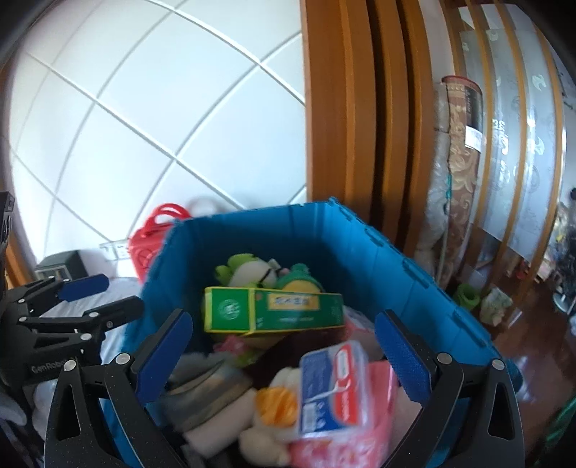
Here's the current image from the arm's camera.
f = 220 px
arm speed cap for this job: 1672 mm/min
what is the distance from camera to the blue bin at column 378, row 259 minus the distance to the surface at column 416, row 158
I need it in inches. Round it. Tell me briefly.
-11 inches.
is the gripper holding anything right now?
no, its fingers are open and there's nothing gripped between them.
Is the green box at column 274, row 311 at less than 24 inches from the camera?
yes
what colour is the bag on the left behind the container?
it's red.
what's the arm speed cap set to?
it's set to 1672 mm/min.
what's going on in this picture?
a robot's gripper is reaching over an open container full of soft toys and packaged items, with a tiled wall and wooden panels behind it.
